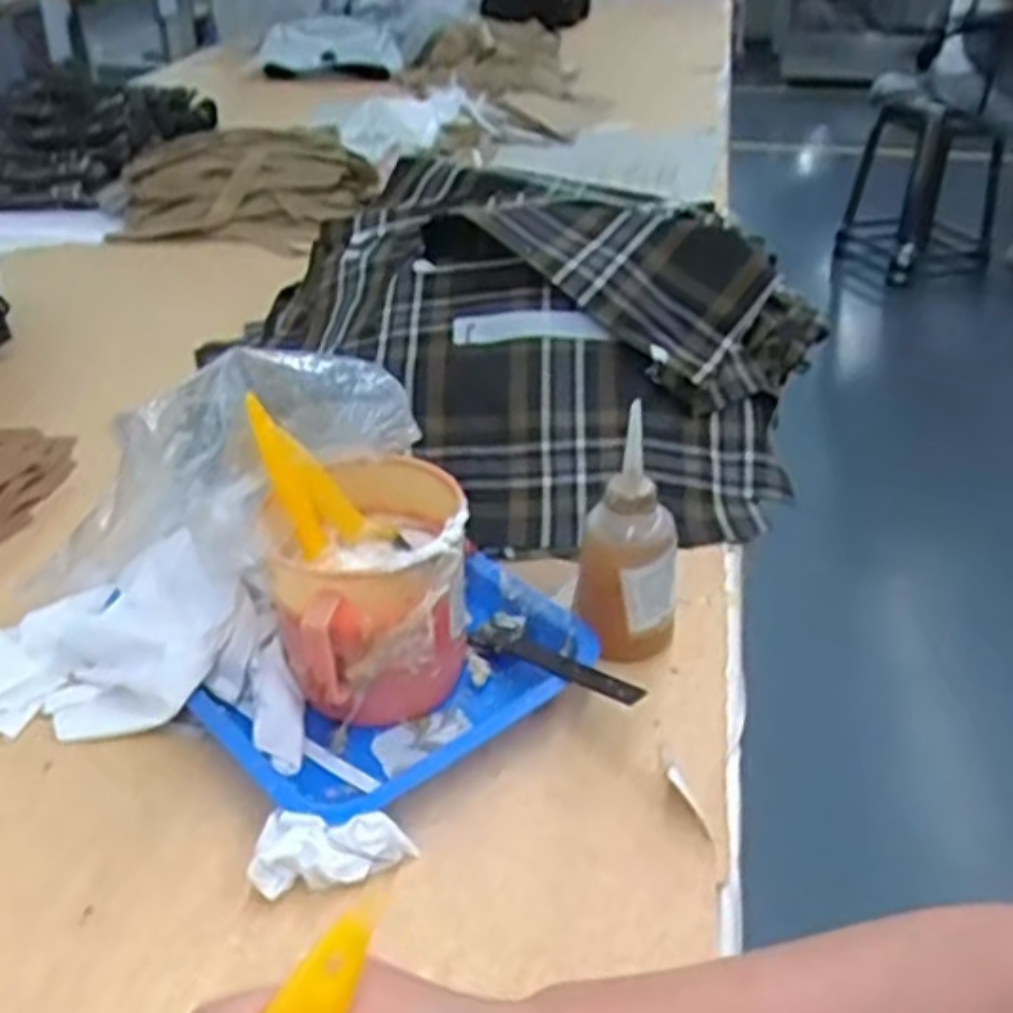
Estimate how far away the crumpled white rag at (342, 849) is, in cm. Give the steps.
Edge pixels: (246, 876), (413, 842)
Physical size: about 8.8 cm
Apparent size = sqrt((413 - 246)^2 + (876 - 842)^2) = 170 px
Focal length: about 1070 px
Depth = focal length * physical size / apparent size = 1070 * 8.8 / 170 = 55.4 cm
